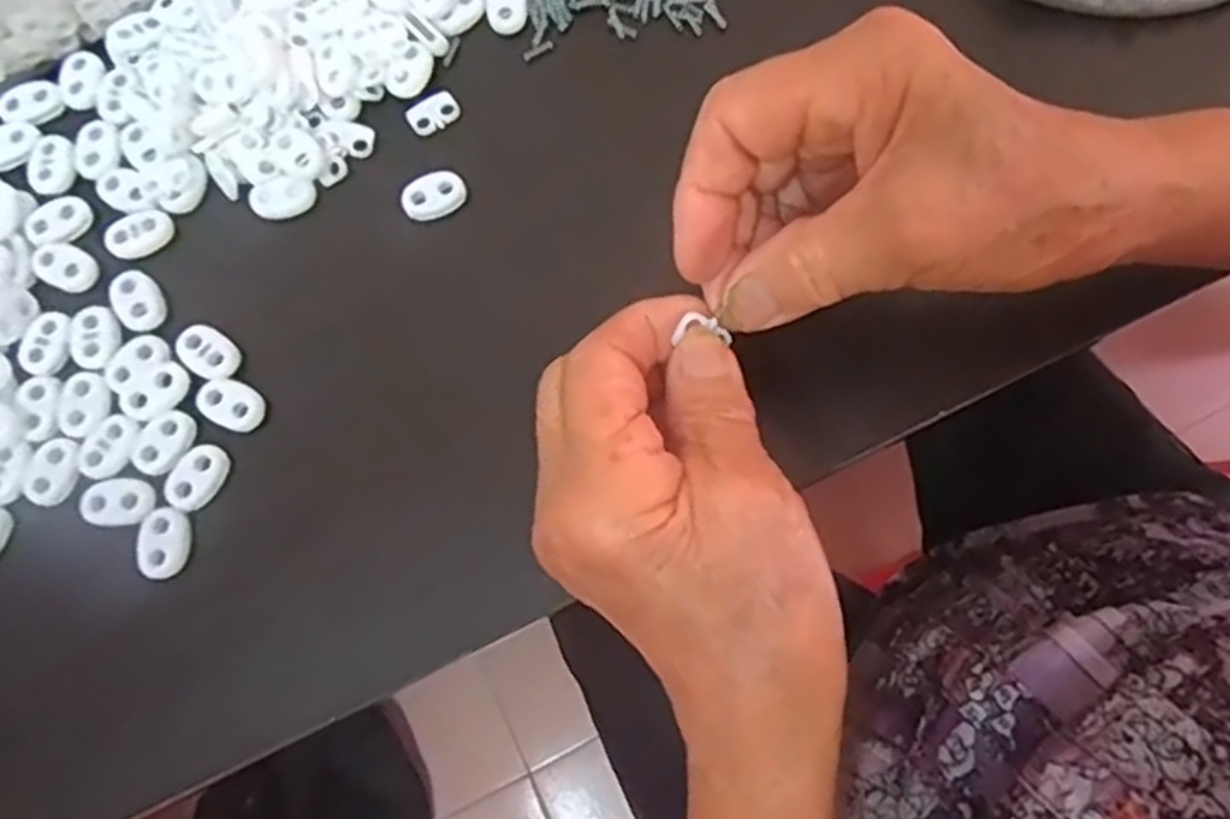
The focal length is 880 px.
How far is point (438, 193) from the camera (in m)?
0.315
